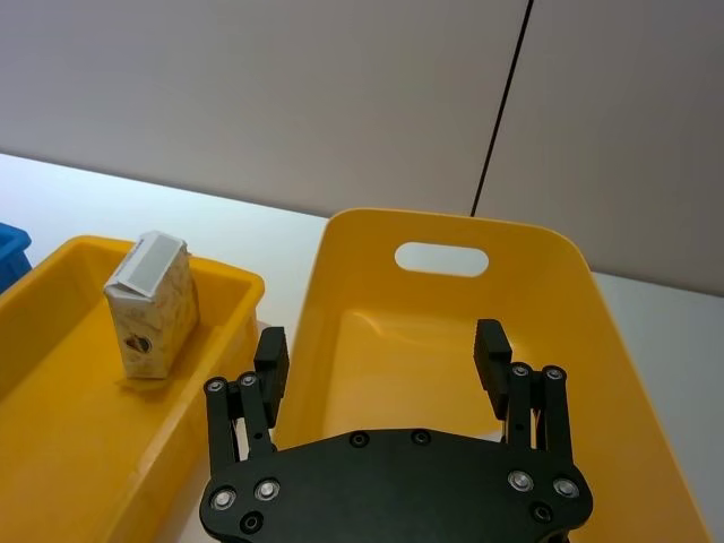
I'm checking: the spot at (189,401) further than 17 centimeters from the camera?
yes
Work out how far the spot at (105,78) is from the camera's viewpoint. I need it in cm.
The spot at (105,78) has a depth from the camera of 49.0 centimeters.
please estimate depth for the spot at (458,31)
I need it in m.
From the lens, the spot at (458,31) is about 0.374 meters away.
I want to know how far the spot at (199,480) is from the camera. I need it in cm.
Looking through the camera, the spot at (199,480) is about 30.8 centimeters away.
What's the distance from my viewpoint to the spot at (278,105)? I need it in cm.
The spot at (278,105) is at a depth of 46.7 centimeters.
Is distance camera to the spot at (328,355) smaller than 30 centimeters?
no
